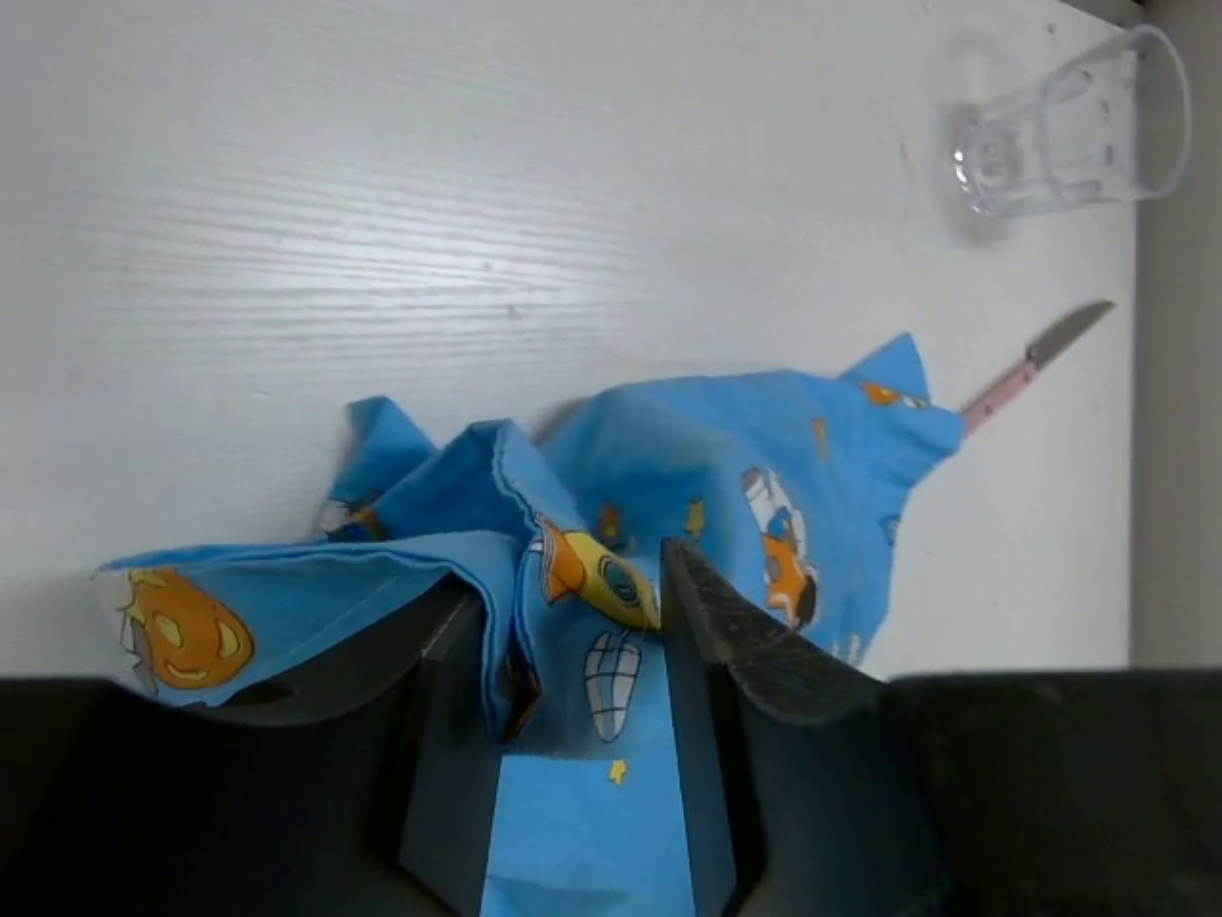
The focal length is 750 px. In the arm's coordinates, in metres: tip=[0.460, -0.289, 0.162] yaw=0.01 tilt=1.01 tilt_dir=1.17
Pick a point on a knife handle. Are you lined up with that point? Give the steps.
Knife handle: at (1003, 392)
Spot straight below the gripper: (587, 550)
Error right in the image ≈ 0.383 m
Error up in the image ≈ 0.062 m
Image right, in the arm's axes = (cos(yaw), sin(yaw)) = (cos(0.01), sin(0.01)) = (1.000, 0.010)
Image up, in the arm's axes = (-sin(yaw), cos(yaw)) = (-0.010, 1.000)
Move = error right * image right + error up * image up = 0.383 * (1.000, 0.010) + 0.062 * (-0.010, 1.000) = (0.382, 0.066) m
Goal = tip + move = (0.460, -0.289) + (0.382, 0.066) = (0.842, -0.223) m
Length of the move = sqrt(0.382^2 + 0.066^2) = 0.388 m
Lined up (within 0.02 m)? 0.388 >= 0.02, so no
